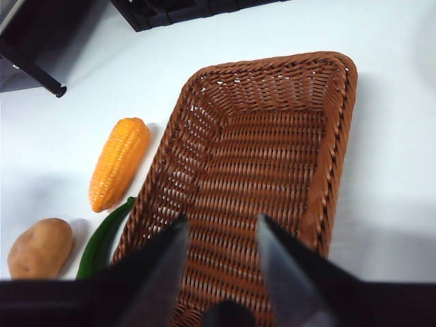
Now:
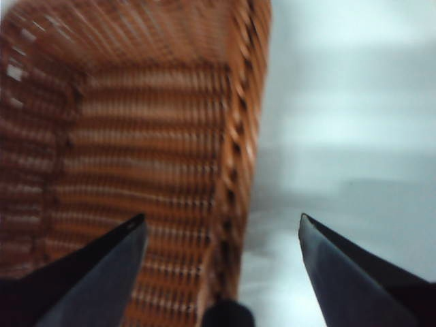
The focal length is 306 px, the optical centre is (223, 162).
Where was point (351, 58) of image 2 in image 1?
[395, 115]
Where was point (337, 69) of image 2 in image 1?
[386, 121]
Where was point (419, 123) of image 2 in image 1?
out of view
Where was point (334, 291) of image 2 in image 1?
on the gripper
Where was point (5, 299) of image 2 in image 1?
on the gripper
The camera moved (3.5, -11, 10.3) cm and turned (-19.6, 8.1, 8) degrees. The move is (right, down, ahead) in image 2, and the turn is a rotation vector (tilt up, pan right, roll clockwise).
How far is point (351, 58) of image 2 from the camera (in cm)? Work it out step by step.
Same point in image 1: (395, 115)
Lens distortion: small
Without the rotation = (395, 115) rotated by (19.6, -8.1, -8) degrees = (344, -18)
Disparity in y = -18 − 58 = -76 px
Pixels from centre = -18 − 162 = -180 px
Depth = (focal length × move down − pixels from centre × move ahead) / disparity = (306 × (-11) − (-180) × 10.3) / (-76) = (-3366 − (-1854)) / (-76) = -1512 / (-76) = 19.9 cm
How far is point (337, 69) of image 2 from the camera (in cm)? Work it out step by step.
Same point in image 1: (386, 121)
Lens distortion: small
Without the rotation = (386, 121) rotated by (19.6, -8.1, -8) degrees = (335, -10)
Disparity in y = -10 − 69 = -79 px
Pixels from centre = -10 − 162 = -172 px
Depth = (focal length × move down − pixels from centre × move ahead) / disparity = (306 × (-11) − (-172) × 10.3) / (-79) = (-3366 − (-1771.6)) / (-79) = -1594.4 / (-79) = 20.2 cm
